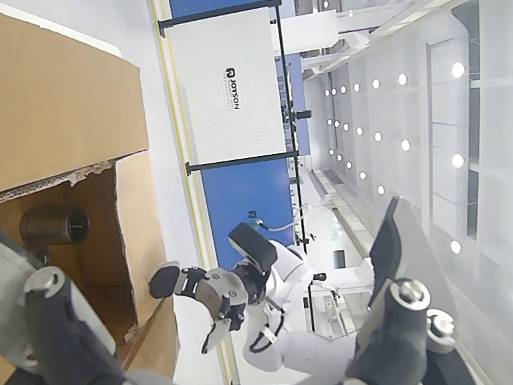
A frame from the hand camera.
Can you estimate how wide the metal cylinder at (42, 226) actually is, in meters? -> 0.05m.
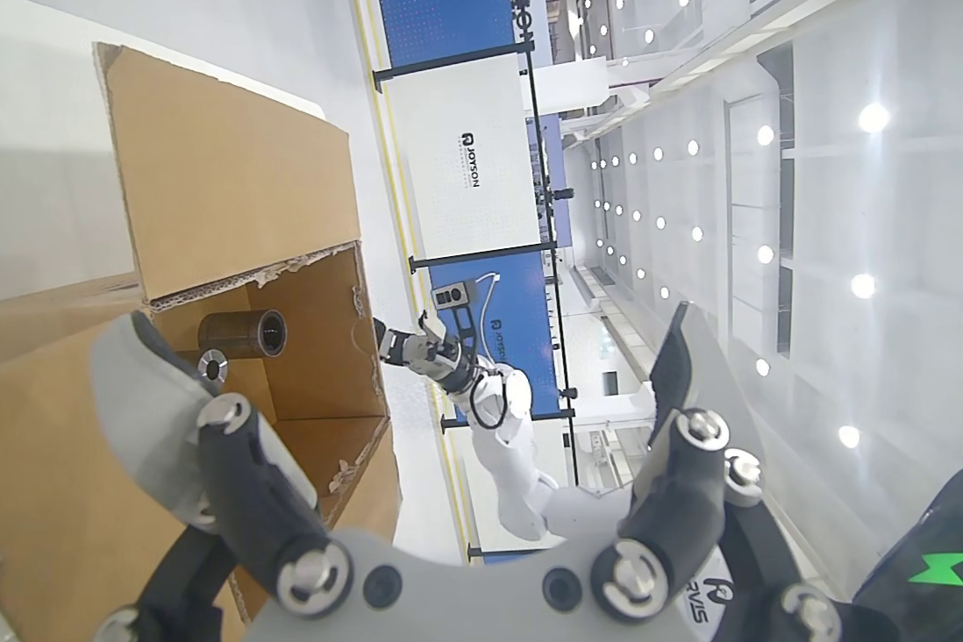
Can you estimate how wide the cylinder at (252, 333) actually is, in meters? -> 0.05m.
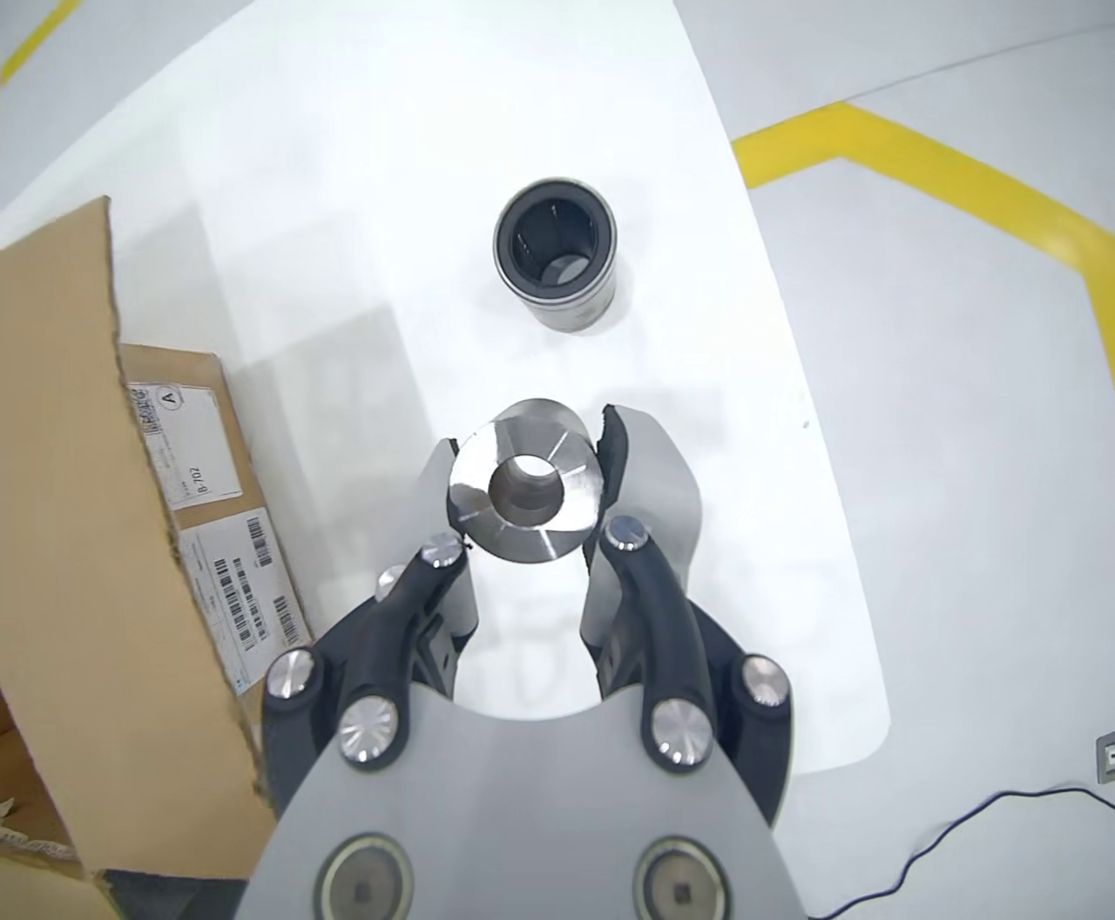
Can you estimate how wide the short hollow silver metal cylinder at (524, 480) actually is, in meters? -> 0.04m.
